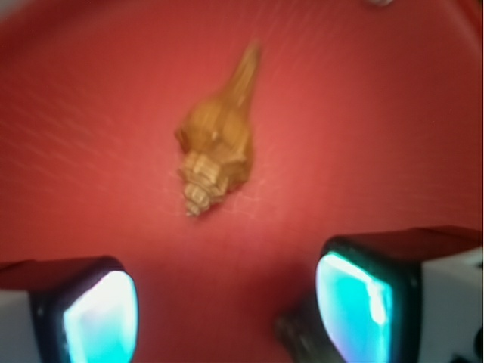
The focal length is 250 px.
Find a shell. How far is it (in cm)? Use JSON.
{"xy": [214, 136], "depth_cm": 10.4}
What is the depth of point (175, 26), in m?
0.121
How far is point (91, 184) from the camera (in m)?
0.114
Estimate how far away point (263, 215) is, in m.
0.115
